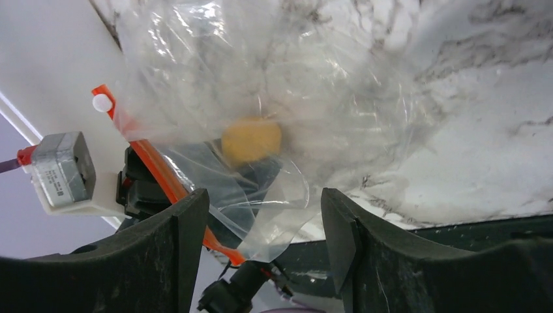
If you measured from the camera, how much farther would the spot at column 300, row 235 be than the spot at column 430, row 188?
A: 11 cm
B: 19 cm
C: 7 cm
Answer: B
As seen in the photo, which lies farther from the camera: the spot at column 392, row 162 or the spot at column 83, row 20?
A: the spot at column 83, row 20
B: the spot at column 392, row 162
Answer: A
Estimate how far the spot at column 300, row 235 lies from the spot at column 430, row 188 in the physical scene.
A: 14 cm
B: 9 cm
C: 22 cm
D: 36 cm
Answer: C
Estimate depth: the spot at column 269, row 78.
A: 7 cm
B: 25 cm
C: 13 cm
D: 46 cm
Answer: B
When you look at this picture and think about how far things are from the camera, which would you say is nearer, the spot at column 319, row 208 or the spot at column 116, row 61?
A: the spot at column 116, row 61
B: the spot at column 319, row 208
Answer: B
